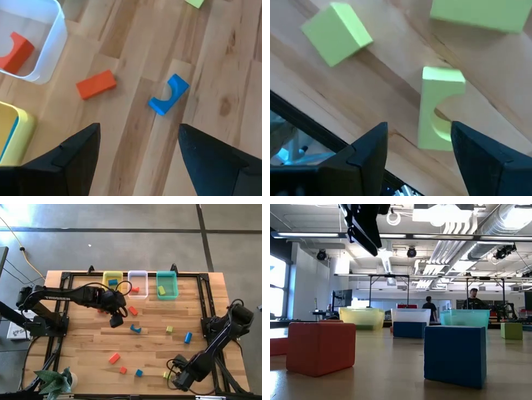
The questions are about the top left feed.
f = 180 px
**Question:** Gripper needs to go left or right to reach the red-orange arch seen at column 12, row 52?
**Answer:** Left

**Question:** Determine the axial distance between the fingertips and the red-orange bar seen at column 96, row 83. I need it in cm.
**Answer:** Approx. 18.6 centimeters

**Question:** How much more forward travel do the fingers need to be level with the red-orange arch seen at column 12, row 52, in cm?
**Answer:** Approx. 19.2 centimeters

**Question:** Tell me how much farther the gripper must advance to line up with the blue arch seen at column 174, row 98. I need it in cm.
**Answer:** Approx. 16.1 centimeters

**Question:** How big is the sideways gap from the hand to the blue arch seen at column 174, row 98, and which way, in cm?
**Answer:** Right by 6.1 centimeters

